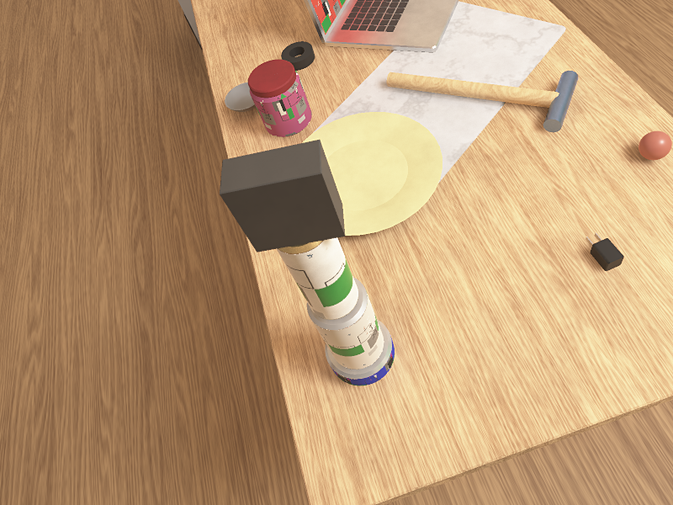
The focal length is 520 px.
50 inches — is the plate located at (380,167) closer than that to the camera?
=> Yes
Checking: how far is the spot at (468,87) from my camera right now? (Unit: inches)
=> 33.9
Does the ball located at (654,145) appear closer to the camera than the can located at (352,333) in this picture?
=> No
depth from camera for the hammer located at (498,93)
(Unit: inches)
=> 33.2
Estimate the distance from the camera to the spot at (638,95). (Unit: inches)
=> 31.7
Give me the depth of the spot at (275,126). (Unit: inches)
=> 35.8
camera to the spot at (406,149) distance pls
(Unit: inches)
=> 33.1
